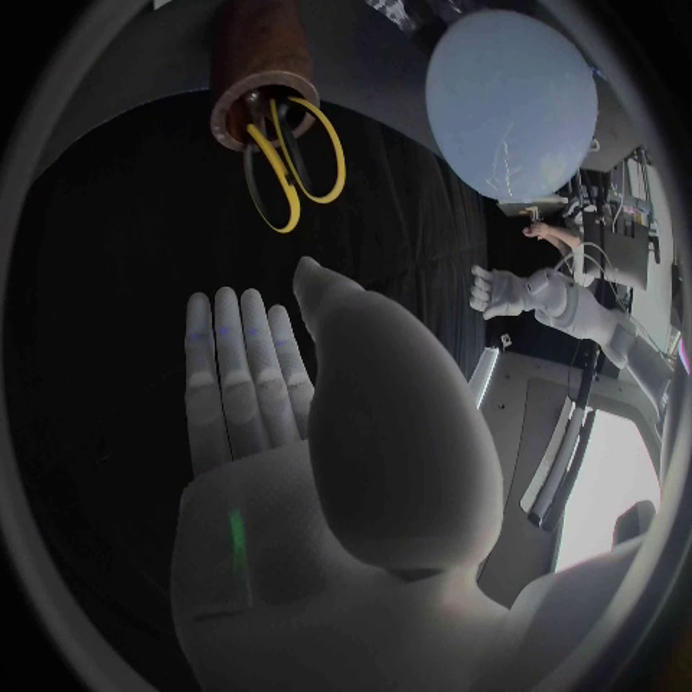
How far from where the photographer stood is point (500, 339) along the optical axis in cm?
249.3

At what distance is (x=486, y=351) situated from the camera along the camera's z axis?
8.634ft

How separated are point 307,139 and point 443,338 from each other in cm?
132.8

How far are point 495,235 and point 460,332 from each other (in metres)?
1.765

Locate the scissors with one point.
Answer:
[289, 165]

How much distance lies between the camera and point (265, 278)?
50.3 centimetres

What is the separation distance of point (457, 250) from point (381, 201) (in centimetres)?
107.9

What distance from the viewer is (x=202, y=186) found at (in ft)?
1.177

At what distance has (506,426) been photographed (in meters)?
1.480

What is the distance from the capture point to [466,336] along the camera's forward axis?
6.031ft

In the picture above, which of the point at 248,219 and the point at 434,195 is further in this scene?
the point at 434,195

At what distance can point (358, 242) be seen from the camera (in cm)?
70.0

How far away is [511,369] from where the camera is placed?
6.850ft

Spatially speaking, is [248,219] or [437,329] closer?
[248,219]

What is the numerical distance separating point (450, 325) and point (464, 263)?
0.609 meters

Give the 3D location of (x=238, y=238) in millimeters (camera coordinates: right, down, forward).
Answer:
(-270, -226, 439)

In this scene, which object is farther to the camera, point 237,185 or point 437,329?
point 437,329

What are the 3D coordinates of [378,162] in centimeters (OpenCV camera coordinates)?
(16.9, -66.5, 71.8)
